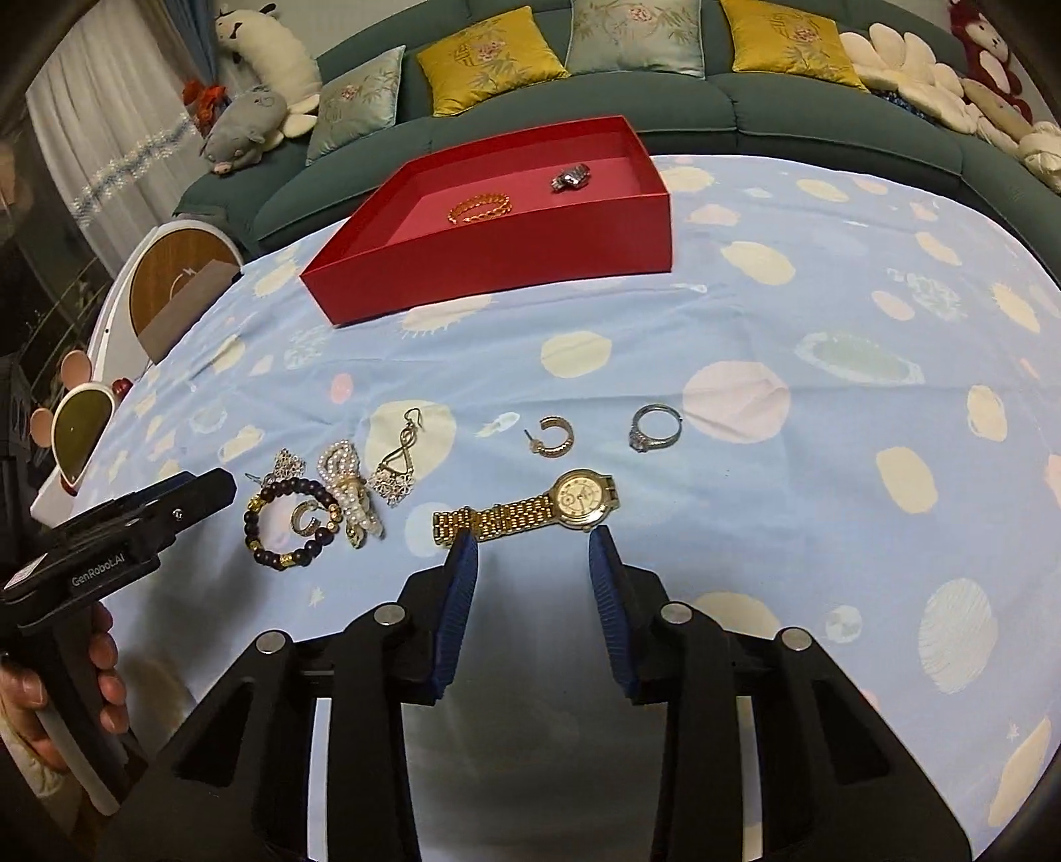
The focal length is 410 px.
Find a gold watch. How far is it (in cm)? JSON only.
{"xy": [531, 507], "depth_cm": 15.0}
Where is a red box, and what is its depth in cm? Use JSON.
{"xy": [503, 258], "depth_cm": 22.0}
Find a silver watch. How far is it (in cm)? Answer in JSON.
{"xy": [571, 178], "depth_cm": 31.0}
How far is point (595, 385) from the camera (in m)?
0.178
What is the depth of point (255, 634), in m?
0.143
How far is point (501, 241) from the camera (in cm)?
21.0
